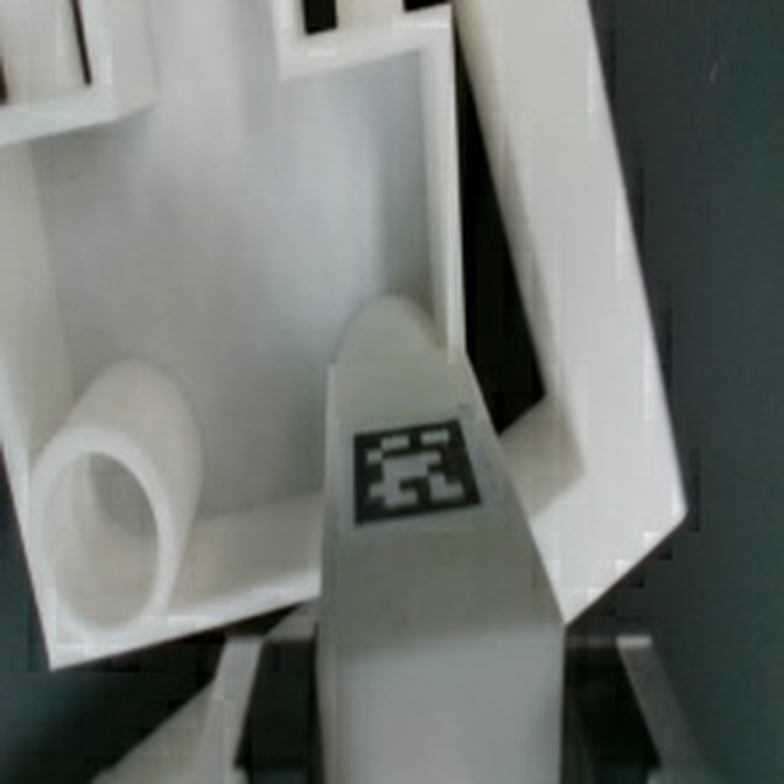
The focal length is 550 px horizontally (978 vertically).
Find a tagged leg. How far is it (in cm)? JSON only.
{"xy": [418, 474], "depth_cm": 9.4}
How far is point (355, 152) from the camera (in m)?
0.140
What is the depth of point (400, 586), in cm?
7.6
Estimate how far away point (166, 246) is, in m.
0.140
